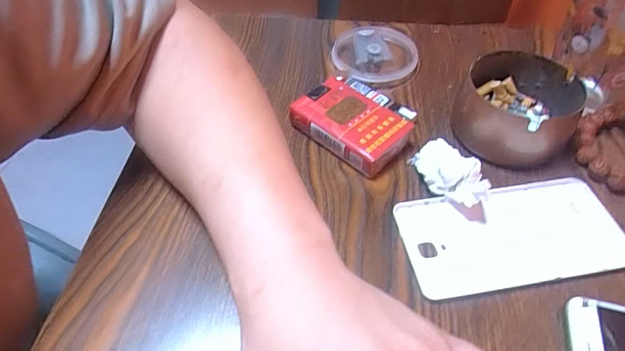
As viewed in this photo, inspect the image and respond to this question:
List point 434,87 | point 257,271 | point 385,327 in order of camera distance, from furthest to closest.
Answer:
point 434,87 → point 257,271 → point 385,327

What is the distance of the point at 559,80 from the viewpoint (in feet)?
1.122

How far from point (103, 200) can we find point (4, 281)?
0.276 meters

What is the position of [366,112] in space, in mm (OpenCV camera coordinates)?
(42, -49, 337)

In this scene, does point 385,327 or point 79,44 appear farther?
point 79,44

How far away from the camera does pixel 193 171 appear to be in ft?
0.835

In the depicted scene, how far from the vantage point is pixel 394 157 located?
1.095 feet

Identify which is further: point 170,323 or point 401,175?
point 401,175

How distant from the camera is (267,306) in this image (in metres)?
0.204

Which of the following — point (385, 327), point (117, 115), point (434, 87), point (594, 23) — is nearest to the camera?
point (385, 327)

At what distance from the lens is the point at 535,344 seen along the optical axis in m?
0.244

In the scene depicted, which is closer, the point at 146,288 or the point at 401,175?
the point at 146,288

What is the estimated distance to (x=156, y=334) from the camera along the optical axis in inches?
9.80

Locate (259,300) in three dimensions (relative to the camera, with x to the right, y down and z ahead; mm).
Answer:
(-26, 61, 208)

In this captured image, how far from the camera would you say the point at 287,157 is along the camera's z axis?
281 millimetres

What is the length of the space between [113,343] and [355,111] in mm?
228

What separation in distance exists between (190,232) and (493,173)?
8.90 inches

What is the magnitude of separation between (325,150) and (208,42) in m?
0.120

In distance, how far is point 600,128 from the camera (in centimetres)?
35.3

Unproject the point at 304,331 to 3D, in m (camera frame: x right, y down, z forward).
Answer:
(-0.004, 0.069, 0.189)

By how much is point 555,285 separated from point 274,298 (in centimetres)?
18.0

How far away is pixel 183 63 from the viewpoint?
0.291 m

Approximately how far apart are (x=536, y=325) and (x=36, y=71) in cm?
31.5
